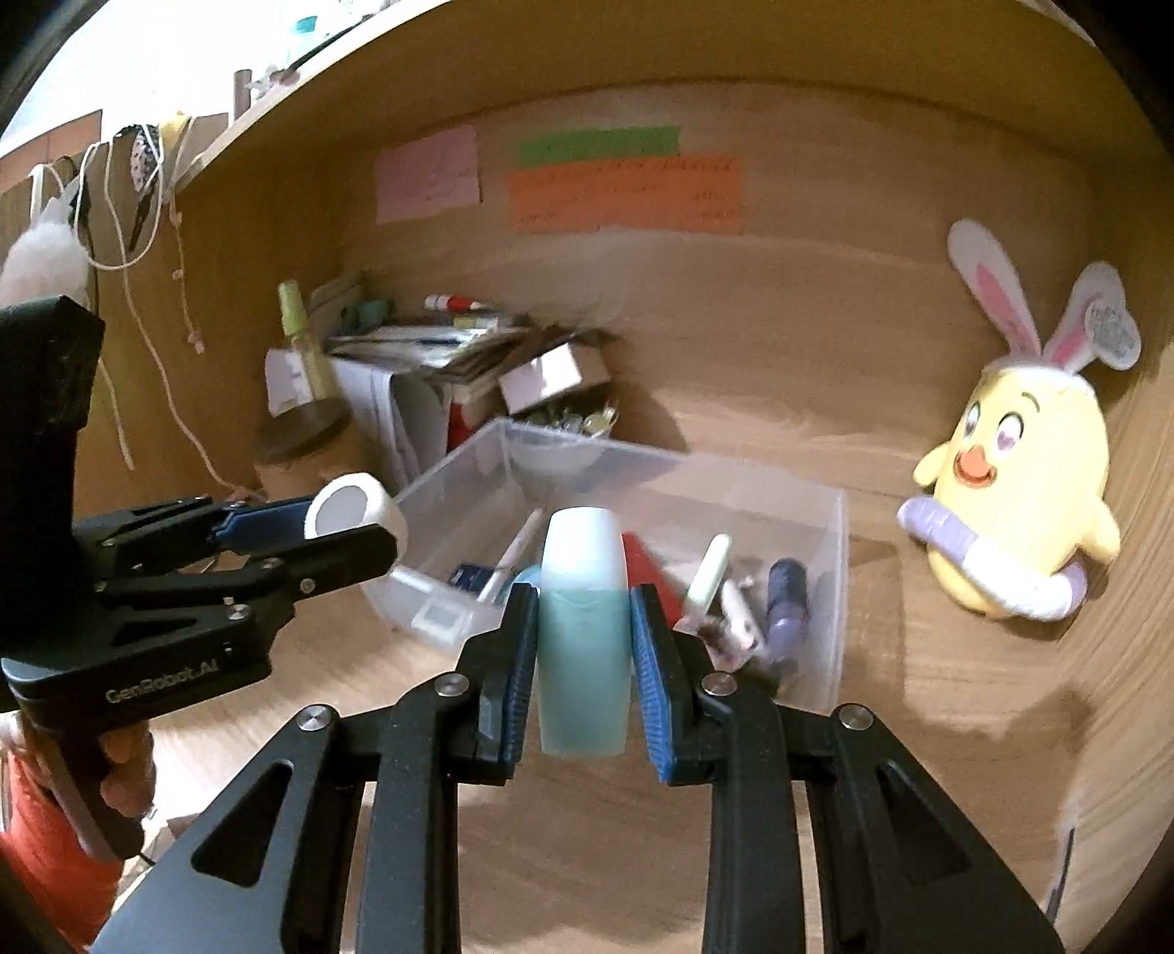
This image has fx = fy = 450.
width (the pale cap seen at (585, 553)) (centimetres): 2.2
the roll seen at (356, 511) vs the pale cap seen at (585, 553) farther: roll
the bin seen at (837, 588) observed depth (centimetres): 18.8
